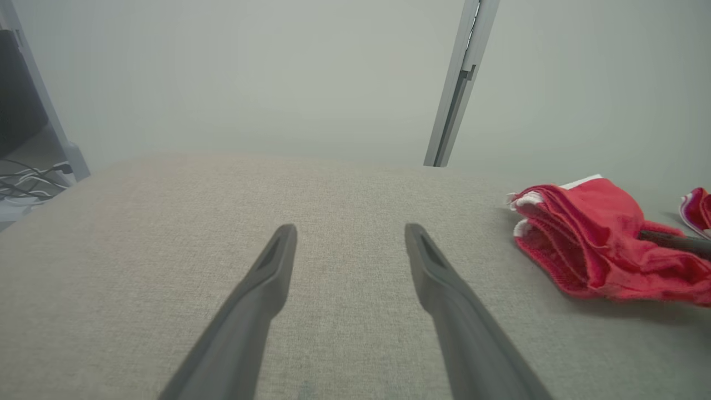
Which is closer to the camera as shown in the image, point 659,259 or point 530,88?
point 659,259

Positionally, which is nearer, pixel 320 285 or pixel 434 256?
pixel 434 256

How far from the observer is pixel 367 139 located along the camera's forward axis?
701 millimetres

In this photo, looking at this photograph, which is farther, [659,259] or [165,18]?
[165,18]

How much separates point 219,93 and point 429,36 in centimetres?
49.0

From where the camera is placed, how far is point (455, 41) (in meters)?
0.59

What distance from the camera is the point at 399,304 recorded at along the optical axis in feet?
0.66

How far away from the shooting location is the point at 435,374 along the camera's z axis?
0.16m

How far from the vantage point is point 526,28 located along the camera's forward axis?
57.7 cm

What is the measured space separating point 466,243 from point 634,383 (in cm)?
14.9

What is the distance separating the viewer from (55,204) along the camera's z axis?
0.28m

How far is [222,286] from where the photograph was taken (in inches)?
7.98

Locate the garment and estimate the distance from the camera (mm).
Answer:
(600, 238), 192 mm

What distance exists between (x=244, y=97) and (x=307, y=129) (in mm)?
161

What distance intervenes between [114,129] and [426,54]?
0.78 meters

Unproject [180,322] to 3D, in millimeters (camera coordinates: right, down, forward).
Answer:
(-116, 73, 178)

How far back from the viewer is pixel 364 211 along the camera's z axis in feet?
0.98

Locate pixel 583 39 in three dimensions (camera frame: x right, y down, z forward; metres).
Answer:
(0.516, -0.394, 0.586)
